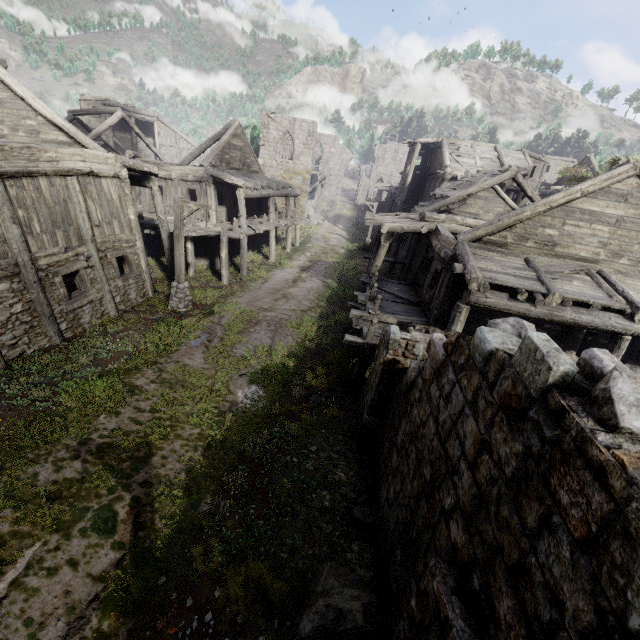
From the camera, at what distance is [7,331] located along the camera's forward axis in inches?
360

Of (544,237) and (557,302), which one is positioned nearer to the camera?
(557,302)

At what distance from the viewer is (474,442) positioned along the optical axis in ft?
11.2

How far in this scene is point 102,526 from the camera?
5719 mm

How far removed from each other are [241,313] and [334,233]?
26.0 m

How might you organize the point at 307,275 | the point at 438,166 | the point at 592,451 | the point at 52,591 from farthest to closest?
the point at 438,166 > the point at 307,275 > the point at 52,591 > the point at 592,451

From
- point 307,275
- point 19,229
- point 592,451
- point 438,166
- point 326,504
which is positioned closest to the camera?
point 592,451

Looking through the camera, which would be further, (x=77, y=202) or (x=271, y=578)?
(x=77, y=202)

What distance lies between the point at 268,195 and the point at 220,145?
13.5 ft

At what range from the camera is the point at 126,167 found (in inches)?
497

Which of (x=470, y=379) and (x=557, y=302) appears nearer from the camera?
(x=470, y=379)

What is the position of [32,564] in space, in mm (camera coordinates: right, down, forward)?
(-4566, 3883, 5082)

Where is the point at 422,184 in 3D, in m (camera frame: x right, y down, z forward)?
(10.77, -14.24, 33.62)

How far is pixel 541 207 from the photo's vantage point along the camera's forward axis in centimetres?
1021

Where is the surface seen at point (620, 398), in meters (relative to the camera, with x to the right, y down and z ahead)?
(1.97, 0.51, 2.10)

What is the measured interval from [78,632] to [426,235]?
1668 cm

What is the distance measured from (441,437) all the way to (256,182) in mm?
20272

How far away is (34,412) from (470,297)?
39.0 ft

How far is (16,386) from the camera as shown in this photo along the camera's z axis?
841 centimetres

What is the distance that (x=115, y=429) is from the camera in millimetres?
7594

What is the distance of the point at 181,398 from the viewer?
901cm

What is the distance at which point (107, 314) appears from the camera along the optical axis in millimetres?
12617

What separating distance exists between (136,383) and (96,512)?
12.8 feet
